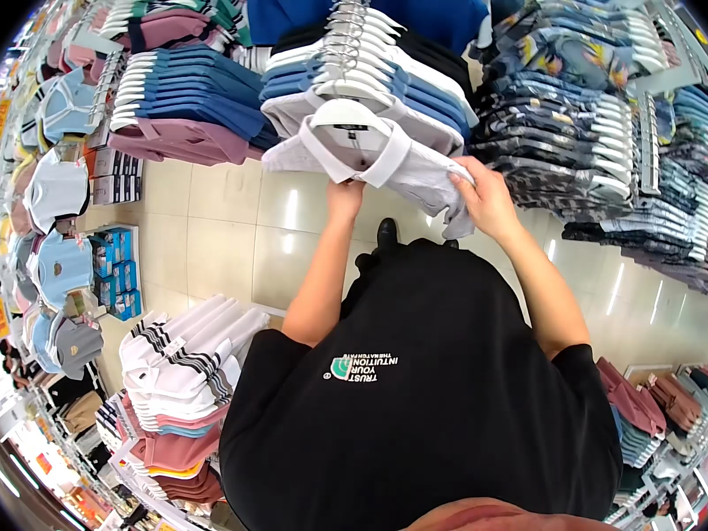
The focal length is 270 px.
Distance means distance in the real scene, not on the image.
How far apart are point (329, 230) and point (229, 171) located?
4.793 feet

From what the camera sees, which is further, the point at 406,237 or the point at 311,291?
the point at 406,237

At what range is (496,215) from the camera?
0.341 m

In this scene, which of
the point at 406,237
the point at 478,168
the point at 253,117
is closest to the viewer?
the point at 478,168

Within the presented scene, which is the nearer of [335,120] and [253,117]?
[335,120]

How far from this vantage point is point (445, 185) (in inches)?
15.48

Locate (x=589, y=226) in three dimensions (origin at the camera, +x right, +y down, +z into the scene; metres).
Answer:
(0.956, -0.172, 0.787)

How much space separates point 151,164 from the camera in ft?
5.502

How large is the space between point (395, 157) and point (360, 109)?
0.085 metres

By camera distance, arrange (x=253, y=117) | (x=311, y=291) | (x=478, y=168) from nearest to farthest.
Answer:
1. (x=478, y=168)
2. (x=311, y=291)
3. (x=253, y=117)

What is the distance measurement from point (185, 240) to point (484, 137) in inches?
77.46

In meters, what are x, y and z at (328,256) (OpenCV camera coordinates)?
(-0.044, -0.015, 0.473)

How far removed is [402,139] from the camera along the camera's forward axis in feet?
1.116

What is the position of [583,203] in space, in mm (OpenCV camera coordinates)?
(621, -178, 528)

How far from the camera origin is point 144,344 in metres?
0.802

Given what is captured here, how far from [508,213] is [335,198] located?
30.1 cm

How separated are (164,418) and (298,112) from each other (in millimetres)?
1027

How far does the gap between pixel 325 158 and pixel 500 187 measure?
271 mm

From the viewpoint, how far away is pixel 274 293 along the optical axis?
5.707 feet

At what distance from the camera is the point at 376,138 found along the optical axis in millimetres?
378

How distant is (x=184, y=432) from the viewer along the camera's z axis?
27.02 inches

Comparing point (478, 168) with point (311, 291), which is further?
point (311, 291)

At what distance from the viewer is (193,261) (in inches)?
69.78
